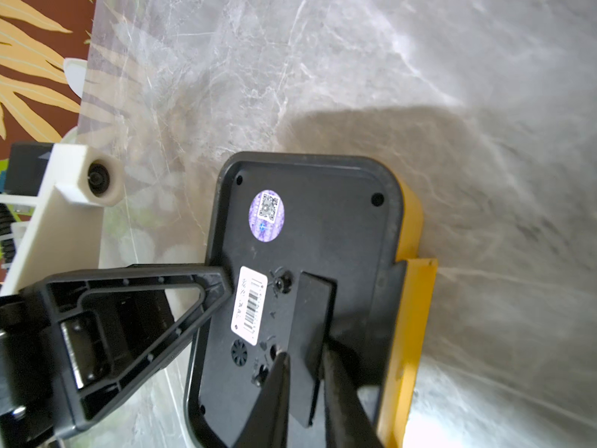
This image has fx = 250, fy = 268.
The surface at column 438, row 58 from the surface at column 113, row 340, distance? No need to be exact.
Approx. 20 cm
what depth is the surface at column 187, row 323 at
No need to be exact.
Approx. 13 cm
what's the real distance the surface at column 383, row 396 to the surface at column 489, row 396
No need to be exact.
Approx. 5 cm
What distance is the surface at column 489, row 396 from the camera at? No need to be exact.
Approx. 10 cm
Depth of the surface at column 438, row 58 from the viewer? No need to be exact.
Approx. 11 cm
